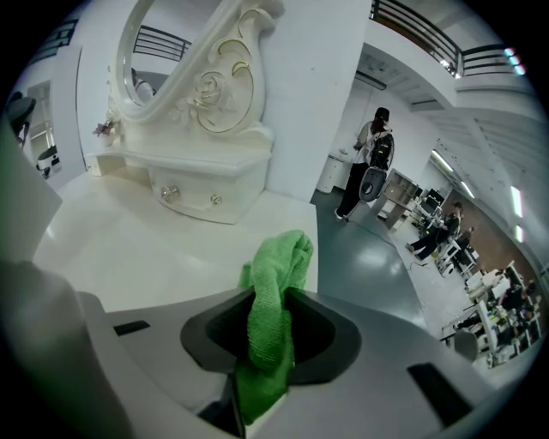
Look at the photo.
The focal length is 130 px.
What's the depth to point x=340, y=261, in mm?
Approx. 1356 mm

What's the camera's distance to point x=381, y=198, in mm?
Approx. 2628 mm

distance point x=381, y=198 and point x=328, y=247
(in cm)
Approx. 244.2 cm

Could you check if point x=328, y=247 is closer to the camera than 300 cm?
Yes

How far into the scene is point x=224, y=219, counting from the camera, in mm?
Approx. 175 mm

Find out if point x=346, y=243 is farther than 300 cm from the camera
No

